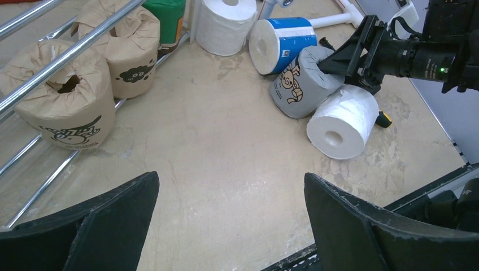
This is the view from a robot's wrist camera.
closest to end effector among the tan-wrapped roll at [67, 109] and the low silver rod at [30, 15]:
tan-wrapped roll
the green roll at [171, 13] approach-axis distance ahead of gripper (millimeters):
319
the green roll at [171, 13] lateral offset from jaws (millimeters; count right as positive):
-105
